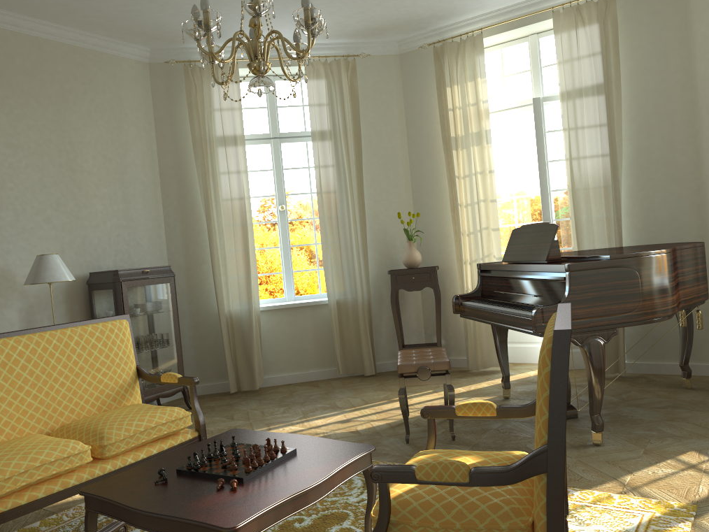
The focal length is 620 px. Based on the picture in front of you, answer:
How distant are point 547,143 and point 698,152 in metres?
1.33

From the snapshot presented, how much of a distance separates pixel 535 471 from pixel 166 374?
2.60 m

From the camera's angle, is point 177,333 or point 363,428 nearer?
point 363,428

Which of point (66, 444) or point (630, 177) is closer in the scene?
point (66, 444)

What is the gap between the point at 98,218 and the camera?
5825 millimetres

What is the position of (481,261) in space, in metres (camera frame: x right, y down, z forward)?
(1.30, -0.04, 6.33)

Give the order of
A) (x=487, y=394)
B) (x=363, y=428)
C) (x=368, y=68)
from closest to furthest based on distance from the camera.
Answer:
(x=363, y=428), (x=487, y=394), (x=368, y=68)

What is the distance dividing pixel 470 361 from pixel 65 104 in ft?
15.1

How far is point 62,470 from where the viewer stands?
113 inches

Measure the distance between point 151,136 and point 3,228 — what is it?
182cm

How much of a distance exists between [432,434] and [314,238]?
4.73 metres

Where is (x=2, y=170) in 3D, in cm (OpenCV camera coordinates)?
(-292, -79, 513)

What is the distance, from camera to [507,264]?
4.68 metres

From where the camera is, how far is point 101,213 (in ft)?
19.2

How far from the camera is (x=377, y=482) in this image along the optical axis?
1.84 m

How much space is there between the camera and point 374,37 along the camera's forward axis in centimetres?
659

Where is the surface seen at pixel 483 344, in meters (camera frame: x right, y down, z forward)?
(1.33, 0.81, 6.41)

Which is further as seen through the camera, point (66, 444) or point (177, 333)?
point (177, 333)

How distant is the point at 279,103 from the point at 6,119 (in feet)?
9.17

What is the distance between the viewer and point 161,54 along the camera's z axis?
6.37m

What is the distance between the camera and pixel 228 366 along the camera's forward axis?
6337mm

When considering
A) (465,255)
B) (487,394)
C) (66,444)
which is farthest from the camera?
(465,255)

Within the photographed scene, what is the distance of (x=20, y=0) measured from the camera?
4.96 m
